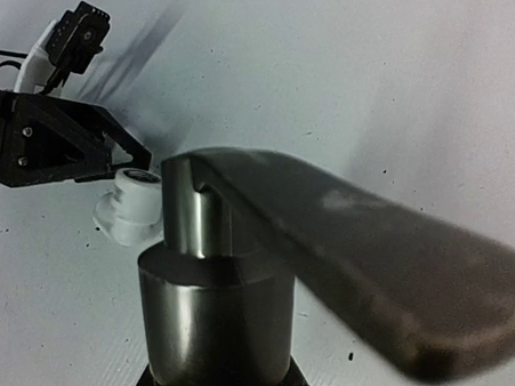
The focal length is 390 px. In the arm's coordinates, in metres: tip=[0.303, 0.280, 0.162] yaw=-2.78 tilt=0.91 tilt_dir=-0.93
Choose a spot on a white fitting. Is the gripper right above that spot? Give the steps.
White fitting: at (127, 215)
Going straight down, the gripper lands at: (227, 363)
Gap right in the image: about -0.117 m
Gap up in the image: about 0.086 m
Image right, in the arm's axes = (cos(yaw), sin(yaw)) = (cos(-2.78), sin(-2.78)) = (-0.935, -0.354)
Image up, in the arm's axes = (-sin(yaw), cos(yaw)) = (0.354, -0.935)
Move = gap right * image right + gap up * image up = -0.117 * (-0.935, -0.354) + 0.086 * (0.354, -0.935) = (0.140, -0.039) m
Target = tip + move = (0.303, 0.280) + (0.140, -0.039) = (0.443, 0.241) m
Length of the move = sqrt(0.140^2 + (-0.039)^2) = 0.145 m
Lined up (within 0.02 m)? 0.145 >= 0.02, so no
